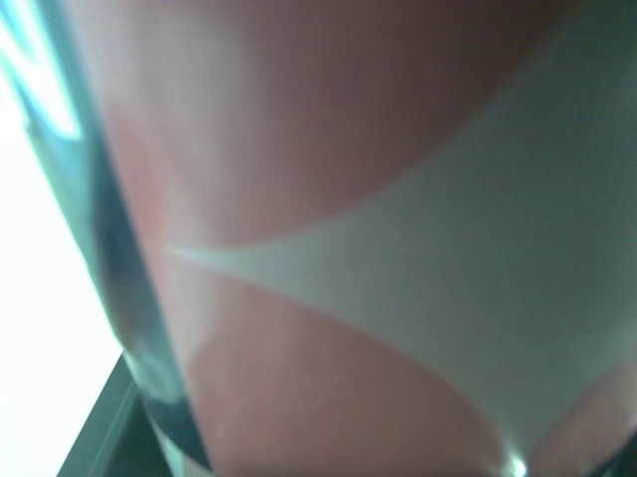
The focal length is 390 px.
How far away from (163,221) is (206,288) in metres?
0.011

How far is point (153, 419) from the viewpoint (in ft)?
0.200

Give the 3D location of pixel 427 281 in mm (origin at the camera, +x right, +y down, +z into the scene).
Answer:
(14, 6, 52)

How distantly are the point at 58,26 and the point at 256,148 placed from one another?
0.099ft

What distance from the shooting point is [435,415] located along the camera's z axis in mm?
59

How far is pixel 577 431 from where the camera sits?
68mm

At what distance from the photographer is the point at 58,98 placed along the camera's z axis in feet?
0.178

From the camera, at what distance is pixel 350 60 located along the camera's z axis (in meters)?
0.042

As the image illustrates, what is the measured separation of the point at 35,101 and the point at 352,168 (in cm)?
4.7

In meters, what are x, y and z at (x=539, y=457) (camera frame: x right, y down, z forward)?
(0.037, 0.037, 0.066)

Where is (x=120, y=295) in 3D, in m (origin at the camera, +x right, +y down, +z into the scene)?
(-0.031, 0.009, 0.060)

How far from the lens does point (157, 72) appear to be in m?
0.047

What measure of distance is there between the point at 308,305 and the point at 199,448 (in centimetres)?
2.9

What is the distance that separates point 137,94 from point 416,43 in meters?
0.034

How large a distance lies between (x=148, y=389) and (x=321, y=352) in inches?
1.11

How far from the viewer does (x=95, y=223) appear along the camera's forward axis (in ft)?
0.199

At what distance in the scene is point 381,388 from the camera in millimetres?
57

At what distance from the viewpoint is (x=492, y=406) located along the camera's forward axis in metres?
0.061

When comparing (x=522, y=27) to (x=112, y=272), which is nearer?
(x=522, y=27)
